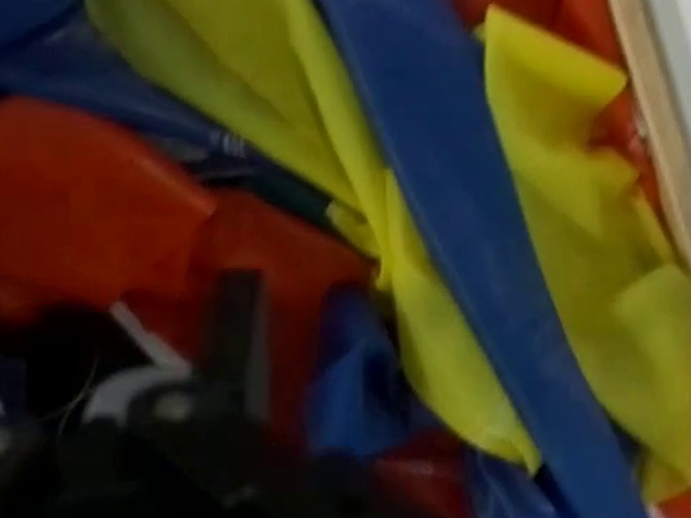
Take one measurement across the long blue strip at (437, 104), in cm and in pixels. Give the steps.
Actual span ≈ 4.3 cm
Edge pixels: (373, 128), (484, 88)
Span in pixels = sqrt((484 - 373)^2 + (128 - 88)^2) = 118 px
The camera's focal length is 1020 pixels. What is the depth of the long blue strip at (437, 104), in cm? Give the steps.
Depth = focal length * actual span / span in pixels = 1020 * 4.3 / 118 = 37.2 cm
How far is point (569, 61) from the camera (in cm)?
38.3
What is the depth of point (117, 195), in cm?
38.9
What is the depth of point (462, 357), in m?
0.394
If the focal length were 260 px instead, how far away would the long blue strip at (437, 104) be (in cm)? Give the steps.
Depth = focal length * actual span / span in pixels = 260 * 4.3 / 118 = 9.5 cm
